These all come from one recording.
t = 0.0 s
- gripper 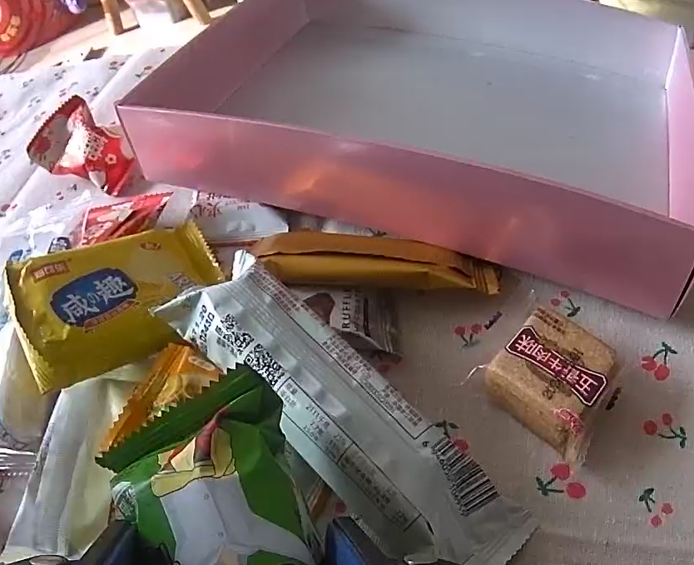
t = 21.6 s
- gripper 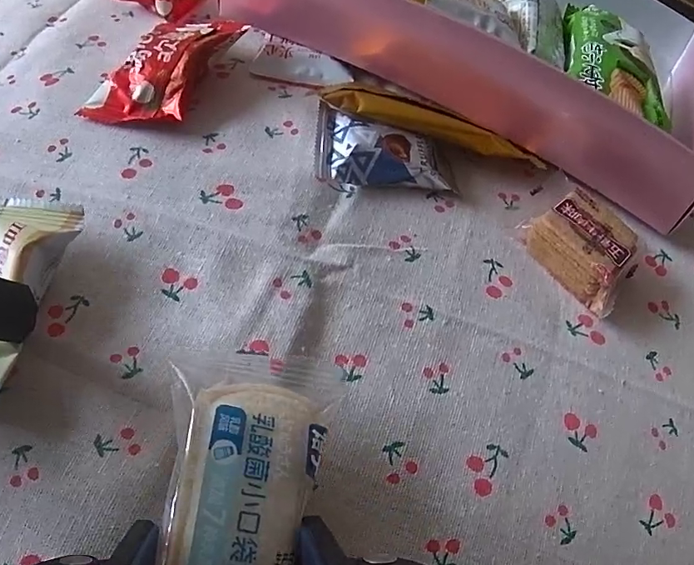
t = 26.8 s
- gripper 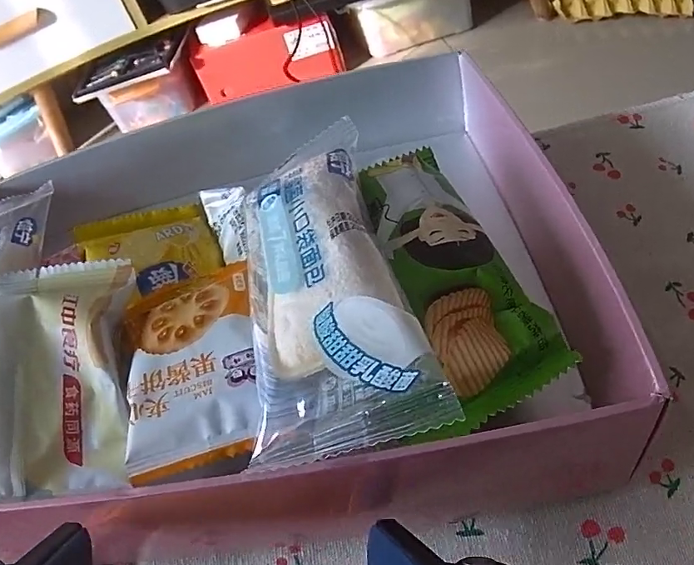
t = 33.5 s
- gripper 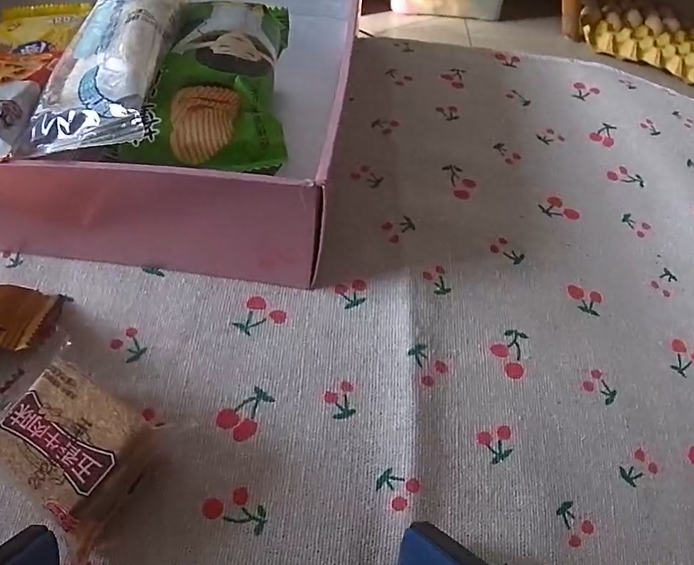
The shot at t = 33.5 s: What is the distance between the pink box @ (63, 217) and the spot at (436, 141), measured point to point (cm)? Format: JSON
{"estimate_cm": 15.2}
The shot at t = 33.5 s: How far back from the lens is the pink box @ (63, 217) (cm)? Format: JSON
{"estimate_cm": 18.6}
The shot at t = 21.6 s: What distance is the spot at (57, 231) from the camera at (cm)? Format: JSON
{"estimate_cm": 19.5}
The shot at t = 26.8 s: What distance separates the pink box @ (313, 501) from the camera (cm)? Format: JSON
{"estimate_cm": 15.1}
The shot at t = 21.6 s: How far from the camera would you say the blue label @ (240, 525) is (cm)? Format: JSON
{"estimate_cm": 11.9}
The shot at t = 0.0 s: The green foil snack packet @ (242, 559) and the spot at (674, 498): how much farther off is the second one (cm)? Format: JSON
{"estimate_cm": 7.1}
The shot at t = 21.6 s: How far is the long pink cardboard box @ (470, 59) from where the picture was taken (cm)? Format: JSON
{"estimate_cm": 25.9}
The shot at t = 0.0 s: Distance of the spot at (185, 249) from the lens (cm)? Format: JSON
{"estimate_cm": 25.7}
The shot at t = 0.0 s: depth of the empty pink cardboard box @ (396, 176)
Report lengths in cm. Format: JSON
{"estimate_cm": 23.0}
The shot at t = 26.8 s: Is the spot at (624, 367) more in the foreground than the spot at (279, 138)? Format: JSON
{"estimate": true}
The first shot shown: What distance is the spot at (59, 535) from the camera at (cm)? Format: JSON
{"estimate_cm": 17.6}
